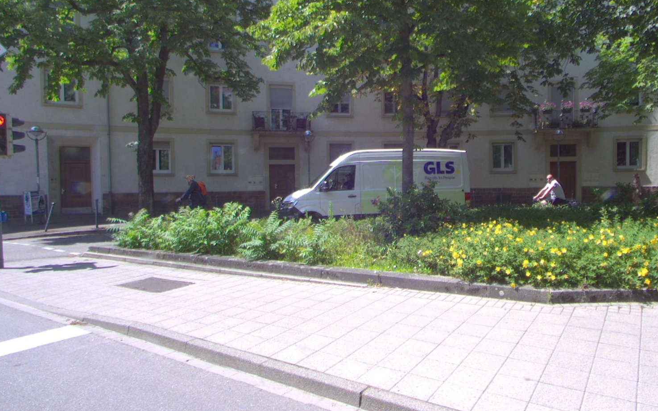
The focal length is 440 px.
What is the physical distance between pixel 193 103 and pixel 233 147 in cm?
280

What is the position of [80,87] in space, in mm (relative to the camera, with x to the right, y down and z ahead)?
(-9625, -4430, 17867)

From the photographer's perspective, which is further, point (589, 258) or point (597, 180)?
point (597, 180)

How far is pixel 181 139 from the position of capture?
22463 mm

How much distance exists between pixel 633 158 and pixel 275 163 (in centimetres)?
1905

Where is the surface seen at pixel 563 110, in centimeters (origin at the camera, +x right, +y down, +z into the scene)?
(1210, -472, 2146)

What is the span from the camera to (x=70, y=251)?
11.4 meters

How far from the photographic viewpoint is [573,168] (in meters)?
22.6

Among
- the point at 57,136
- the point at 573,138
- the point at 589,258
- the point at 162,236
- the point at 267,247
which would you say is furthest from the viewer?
the point at 573,138

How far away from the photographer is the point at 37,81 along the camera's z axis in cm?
2027

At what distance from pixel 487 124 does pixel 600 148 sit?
5992mm

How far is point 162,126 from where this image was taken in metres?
22.2

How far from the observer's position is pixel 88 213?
69.8 ft

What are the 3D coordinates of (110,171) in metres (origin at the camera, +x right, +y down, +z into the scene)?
(-10.10, -1.55, 21.36)

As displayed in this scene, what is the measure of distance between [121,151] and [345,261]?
58.8ft

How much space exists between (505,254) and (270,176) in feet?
63.6

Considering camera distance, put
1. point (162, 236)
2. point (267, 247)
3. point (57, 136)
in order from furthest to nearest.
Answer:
1. point (57, 136)
2. point (162, 236)
3. point (267, 247)

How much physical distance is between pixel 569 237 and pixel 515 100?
15.3 m

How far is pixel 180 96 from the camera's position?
73.4 feet

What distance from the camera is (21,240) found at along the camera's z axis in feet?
46.1

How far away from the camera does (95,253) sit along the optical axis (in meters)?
10.4

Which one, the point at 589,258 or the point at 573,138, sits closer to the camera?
the point at 589,258
